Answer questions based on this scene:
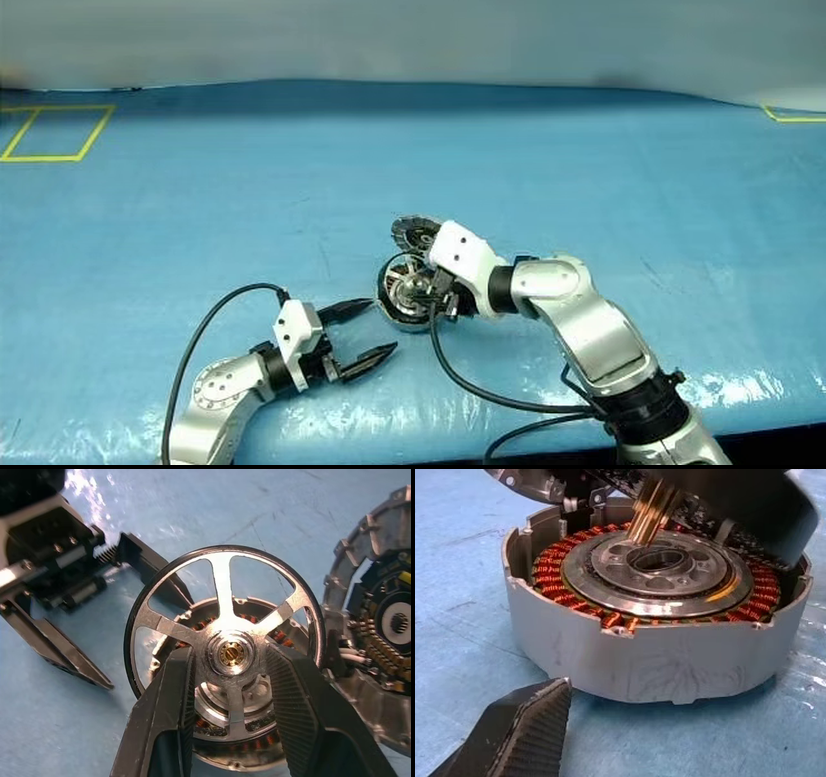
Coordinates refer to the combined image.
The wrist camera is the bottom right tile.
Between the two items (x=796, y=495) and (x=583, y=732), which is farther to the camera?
(x=583, y=732)

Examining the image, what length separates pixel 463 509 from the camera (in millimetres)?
247

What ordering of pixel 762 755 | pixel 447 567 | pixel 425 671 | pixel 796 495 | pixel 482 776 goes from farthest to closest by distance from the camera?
pixel 447 567
pixel 425 671
pixel 762 755
pixel 796 495
pixel 482 776

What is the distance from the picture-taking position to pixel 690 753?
10.9 cm

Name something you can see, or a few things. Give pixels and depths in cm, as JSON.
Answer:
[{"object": "motor housing", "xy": [651, 649], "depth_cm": 10.3}]

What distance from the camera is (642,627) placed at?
0.329 feet

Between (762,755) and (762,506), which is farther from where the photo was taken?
(762,755)

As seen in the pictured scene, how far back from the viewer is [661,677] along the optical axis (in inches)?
4.22

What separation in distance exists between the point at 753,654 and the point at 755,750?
0.026 meters

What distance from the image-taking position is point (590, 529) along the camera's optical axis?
15.8 centimetres

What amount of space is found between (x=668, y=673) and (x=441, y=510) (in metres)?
0.186

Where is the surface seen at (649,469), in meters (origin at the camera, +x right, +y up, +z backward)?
(0.005, 0.027, -0.078)

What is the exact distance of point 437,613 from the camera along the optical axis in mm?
161

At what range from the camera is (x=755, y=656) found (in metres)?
0.108

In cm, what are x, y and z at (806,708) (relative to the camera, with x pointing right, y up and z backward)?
(5.5, -2.5, -12.2)

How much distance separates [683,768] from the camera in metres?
0.105

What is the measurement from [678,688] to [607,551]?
0.050m

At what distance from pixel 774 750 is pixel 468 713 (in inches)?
3.20
